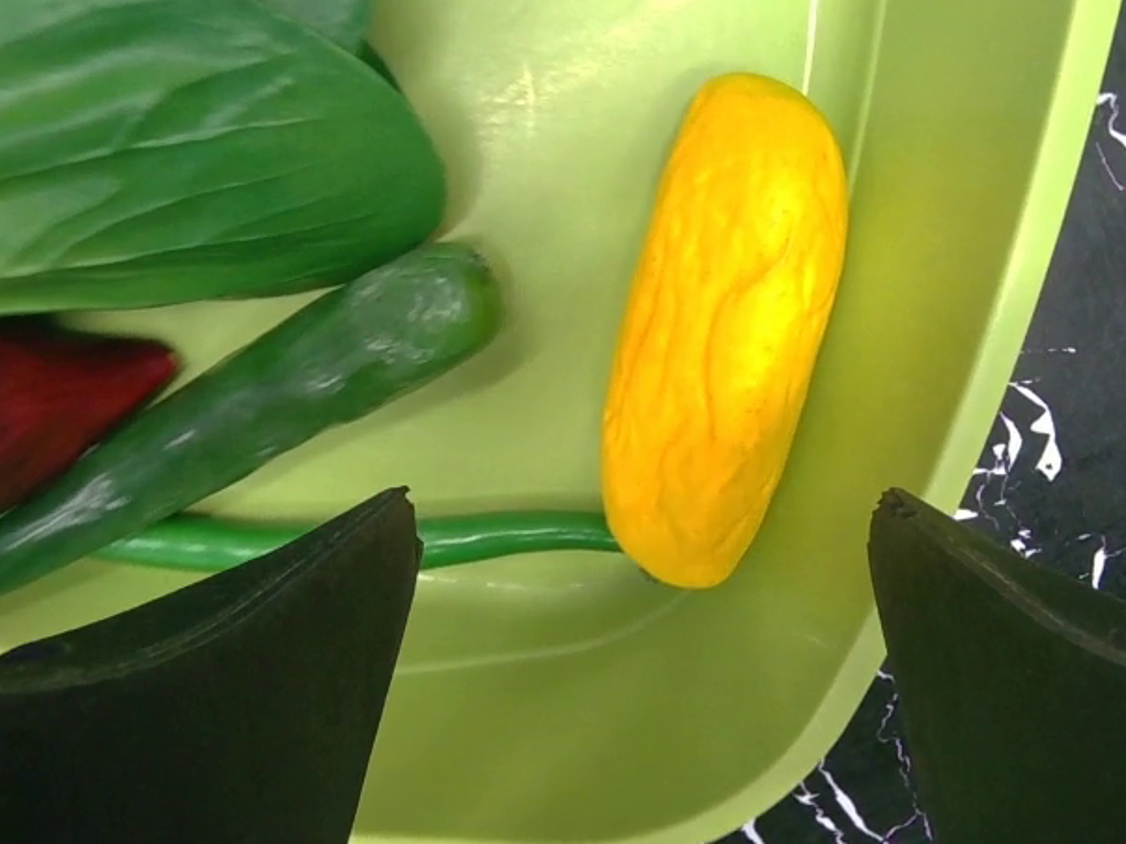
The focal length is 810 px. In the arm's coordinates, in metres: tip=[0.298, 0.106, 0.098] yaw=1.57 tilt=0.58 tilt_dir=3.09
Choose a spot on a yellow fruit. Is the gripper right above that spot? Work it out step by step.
Yellow fruit: at (742, 254)
Spot straight below the gripper: (636, 436)
Offset right in the image ≈ 0.022 m
Offset up in the image ≈ 0.041 m
Image right, in the arm's axes = (cos(yaw), sin(yaw)) = (cos(1.57), sin(1.57)) = (0.001, 1.000)
Image up, in the arm's axes = (-sin(yaw), cos(yaw)) = (-1.000, 0.001)
Move = offset right × image right + offset up × image up = 0.022 × (0.001, 1.000) + 0.041 × (-1.000, 0.001) = (-0.041, 0.022) m
Goal = tip + move = (0.298, 0.106) + (-0.041, 0.022) = (0.257, 0.128) m
Distance to move = √((-0.041)² + 0.022²) = 0.047 m
Lined up (within 0.02 m)? 0.047 ≥ 0.02, so no
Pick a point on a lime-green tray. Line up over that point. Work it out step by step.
Lime-green tray: at (615, 708)
Spot straight below the gripper: (636, 436)
Offset right in the image ≈ -0.006 m
Offset up in the image ≈ -0.074 m
Image right, in the arm's axes = (cos(yaw), sin(yaw)) = (cos(1.57), sin(1.57)) = (0.001, 1.000)
Image up, in the arm's axes = (-sin(yaw), cos(yaw)) = (-1.000, 0.001)
Move = offset right × image right + offset up × image up = -0.006 × (0.001, 1.000) + (-0.074) × (-1.000, 0.001) = (0.074, -0.006) m
Goal = tip + move = (0.298, 0.106) + (0.074, -0.006) = (0.372, 0.100) m
Distance to move = √(0.074² + (-0.006)²) = 0.074 m
Already lined up (within 0.02 m)? 0.074 ≥ 0.02, so no
